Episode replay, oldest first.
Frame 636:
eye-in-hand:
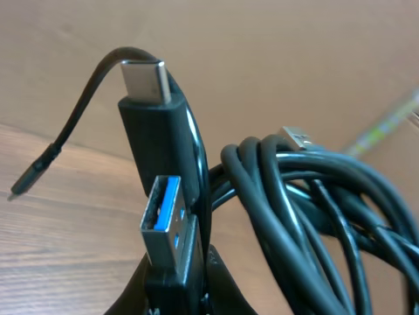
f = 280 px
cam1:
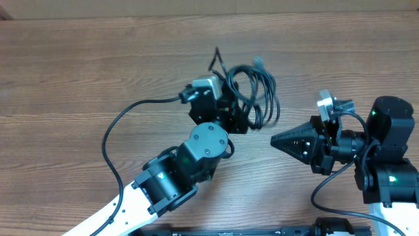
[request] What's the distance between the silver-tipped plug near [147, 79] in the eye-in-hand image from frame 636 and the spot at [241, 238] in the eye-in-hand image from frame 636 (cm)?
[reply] 67.8
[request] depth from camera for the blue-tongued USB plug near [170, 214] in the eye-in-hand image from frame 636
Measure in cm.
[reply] 6.4
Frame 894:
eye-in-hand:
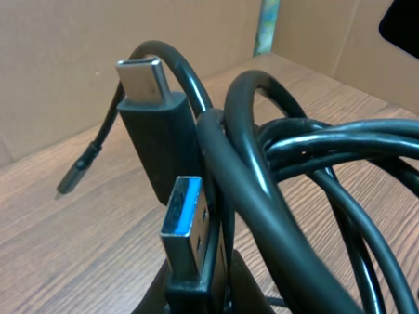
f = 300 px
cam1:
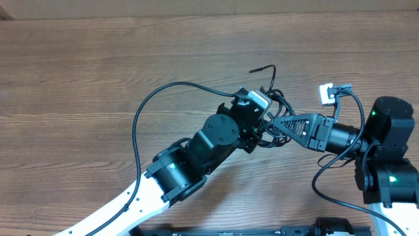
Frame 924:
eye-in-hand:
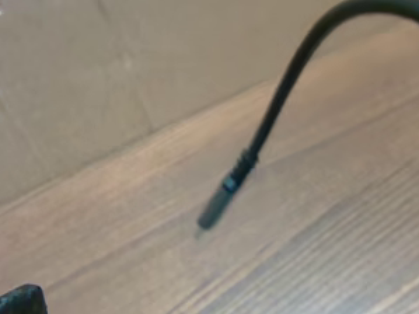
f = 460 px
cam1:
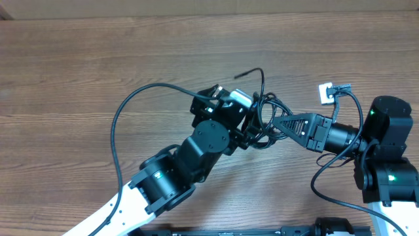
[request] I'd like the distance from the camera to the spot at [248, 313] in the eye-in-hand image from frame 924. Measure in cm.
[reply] 42.8
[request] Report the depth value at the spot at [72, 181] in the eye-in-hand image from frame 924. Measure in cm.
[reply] 62.2
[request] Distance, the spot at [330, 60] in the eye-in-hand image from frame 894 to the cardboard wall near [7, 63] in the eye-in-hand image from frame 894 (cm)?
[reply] 72.4
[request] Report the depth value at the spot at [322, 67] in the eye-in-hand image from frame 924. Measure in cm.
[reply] 67.5
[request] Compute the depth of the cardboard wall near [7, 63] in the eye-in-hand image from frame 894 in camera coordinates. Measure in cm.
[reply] 46.4
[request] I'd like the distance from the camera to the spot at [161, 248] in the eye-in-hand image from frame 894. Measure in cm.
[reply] 43.0
